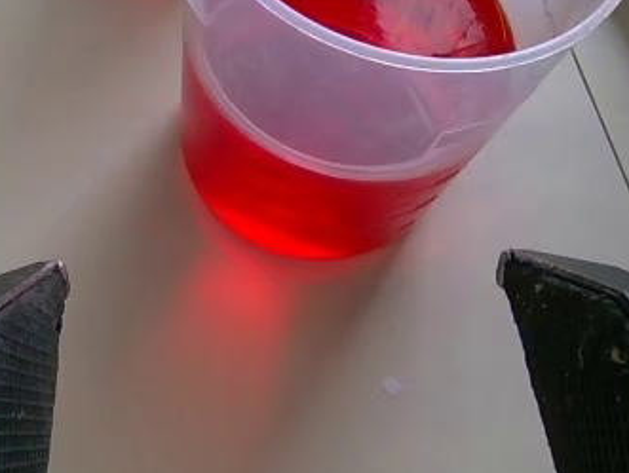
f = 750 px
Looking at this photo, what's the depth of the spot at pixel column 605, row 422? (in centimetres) 8.2 cm
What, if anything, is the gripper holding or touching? The gripper does not appear to be holding or touching anything.
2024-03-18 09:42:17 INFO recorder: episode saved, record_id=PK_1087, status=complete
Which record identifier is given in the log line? The record identifier given in the log line is PK_1087.
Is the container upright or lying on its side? The container is upright.
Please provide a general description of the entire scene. A translucent plastic container partly filled with red liquid stands on a pale, tiled-looking surface, casting a shadow and a red glow. The dark jaws of a gripper are visible at the left and right edges of the photo. A thin dark line crosses the surface at the right, and a small pale mark lies on it near the bottom.
